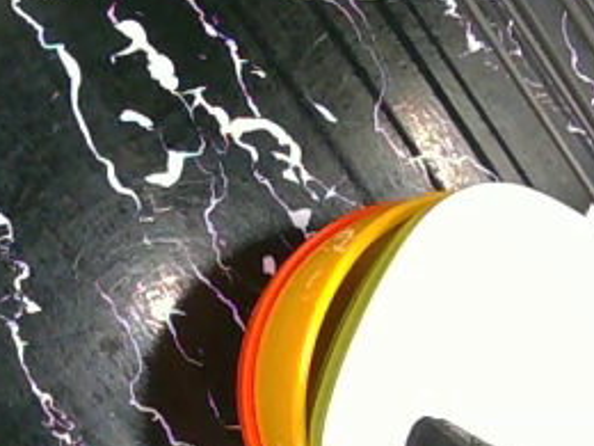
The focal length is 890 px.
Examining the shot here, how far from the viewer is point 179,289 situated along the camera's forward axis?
0.997ft

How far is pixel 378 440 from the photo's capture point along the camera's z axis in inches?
8.54

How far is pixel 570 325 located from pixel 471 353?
1.23 inches

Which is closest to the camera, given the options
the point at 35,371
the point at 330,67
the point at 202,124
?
the point at 35,371

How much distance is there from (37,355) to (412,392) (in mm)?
129

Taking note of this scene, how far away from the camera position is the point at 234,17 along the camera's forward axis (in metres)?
0.32

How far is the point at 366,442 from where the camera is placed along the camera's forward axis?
216 millimetres

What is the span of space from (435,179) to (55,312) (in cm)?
14.9

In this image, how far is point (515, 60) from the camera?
364mm

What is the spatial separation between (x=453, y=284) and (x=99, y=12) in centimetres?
15.8

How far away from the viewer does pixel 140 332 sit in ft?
0.97

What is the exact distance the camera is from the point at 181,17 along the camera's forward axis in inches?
12.49

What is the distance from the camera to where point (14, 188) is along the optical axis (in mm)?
288

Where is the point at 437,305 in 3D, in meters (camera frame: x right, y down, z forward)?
(0.034, 0.021, 0.225)

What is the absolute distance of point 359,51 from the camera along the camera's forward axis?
1.115 feet

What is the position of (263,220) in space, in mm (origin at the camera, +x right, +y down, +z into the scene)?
(-12, 0, 318)

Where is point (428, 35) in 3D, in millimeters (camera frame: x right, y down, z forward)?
(48, -69, 352)

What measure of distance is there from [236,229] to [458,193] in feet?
0.34

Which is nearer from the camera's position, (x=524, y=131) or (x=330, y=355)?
(x=330, y=355)

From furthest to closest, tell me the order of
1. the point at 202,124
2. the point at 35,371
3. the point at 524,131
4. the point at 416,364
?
the point at 524,131 → the point at 202,124 → the point at 35,371 → the point at 416,364

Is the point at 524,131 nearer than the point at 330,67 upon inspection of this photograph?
No

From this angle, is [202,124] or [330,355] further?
[202,124]

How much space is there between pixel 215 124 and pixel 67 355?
0.10 m
